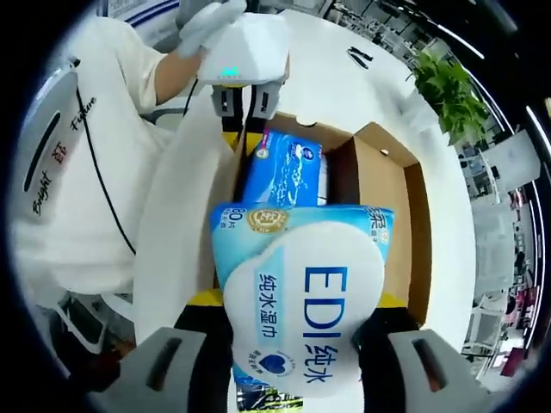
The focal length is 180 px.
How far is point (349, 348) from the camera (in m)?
0.066
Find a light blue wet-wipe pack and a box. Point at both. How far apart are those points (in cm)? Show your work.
Light blue wet-wipe pack: pixel (286, 167), depth: about 23.1 cm
Box: pixel (372, 171), depth: about 24.2 cm
Difference across the image: about 12.5 cm
Depth difference = 24.2 - 23.1 = 1.1 cm
Distance = sqrt(difference across the image^2 + depth difference^2) = sqrt(12.5^2 + 1.1^2) = 12.5 cm
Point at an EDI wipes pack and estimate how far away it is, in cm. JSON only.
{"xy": [305, 284], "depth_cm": 7.0}
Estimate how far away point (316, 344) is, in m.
0.067
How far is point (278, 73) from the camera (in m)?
0.115
